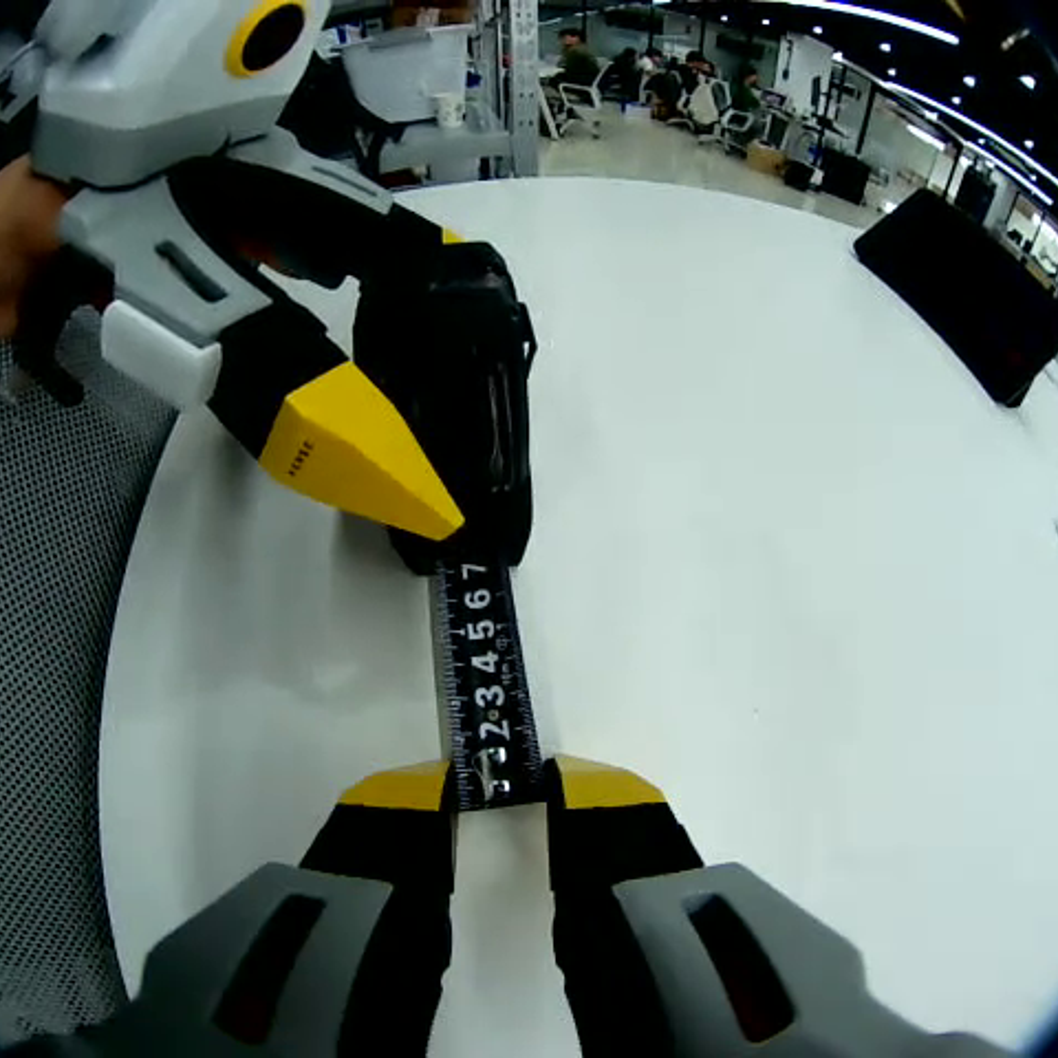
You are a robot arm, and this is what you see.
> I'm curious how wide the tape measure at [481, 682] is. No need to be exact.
1 inch
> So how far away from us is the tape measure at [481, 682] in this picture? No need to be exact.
5 inches
